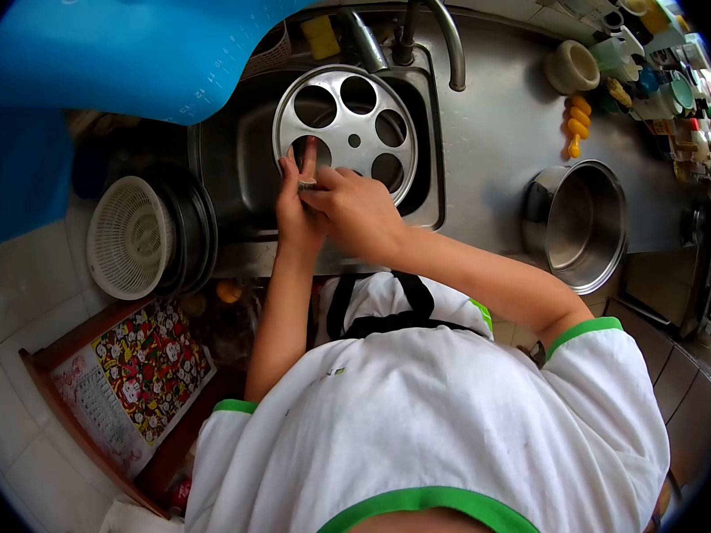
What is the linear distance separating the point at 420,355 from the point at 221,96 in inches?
8.89

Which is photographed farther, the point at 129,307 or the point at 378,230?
the point at 129,307

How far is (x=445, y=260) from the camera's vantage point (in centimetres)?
26.5

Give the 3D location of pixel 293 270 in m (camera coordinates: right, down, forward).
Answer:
(-0.077, 0.006, 0.337)

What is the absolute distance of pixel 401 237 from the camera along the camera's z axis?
0.274 meters

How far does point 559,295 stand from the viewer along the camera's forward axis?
232mm

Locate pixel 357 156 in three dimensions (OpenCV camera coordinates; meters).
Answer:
(0.003, -0.162, 0.378)

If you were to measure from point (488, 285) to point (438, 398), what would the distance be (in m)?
0.136

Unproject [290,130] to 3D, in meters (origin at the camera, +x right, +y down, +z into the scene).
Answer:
(-0.084, -0.177, 0.317)

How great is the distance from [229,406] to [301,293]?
176mm

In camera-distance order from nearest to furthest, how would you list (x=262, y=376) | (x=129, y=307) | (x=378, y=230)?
(x=378, y=230) → (x=262, y=376) → (x=129, y=307)

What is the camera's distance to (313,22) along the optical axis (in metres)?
0.351

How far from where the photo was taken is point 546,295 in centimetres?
23.3

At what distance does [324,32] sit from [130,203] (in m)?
0.543

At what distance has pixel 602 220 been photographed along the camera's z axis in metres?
0.460

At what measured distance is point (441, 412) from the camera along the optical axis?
0.528 feet

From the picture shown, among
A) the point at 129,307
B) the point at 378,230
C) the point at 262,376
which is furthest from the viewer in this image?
the point at 129,307

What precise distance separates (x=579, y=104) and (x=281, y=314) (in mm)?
753

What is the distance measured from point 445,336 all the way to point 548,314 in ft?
0.421

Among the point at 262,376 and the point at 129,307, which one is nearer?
the point at 262,376

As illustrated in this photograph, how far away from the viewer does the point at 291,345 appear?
13.58 inches

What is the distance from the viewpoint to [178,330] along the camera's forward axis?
0.674 meters
